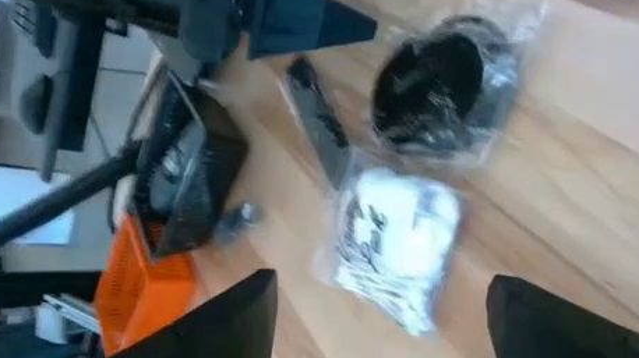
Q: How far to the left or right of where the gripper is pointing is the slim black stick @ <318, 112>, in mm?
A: 27 millimetres left, roughly.
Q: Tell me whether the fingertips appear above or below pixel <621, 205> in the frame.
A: In the frame, the fingertips are below pixel <621, 205>.
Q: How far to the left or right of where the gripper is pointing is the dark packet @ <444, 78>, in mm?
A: 46 millimetres right, roughly.
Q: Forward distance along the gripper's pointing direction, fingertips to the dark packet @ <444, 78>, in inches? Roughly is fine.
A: 6 inches more.
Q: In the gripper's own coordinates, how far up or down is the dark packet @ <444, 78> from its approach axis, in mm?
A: Move 36 millimetres up.
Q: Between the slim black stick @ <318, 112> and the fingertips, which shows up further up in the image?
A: The slim black stick @ <318, 112> is further up in the image.
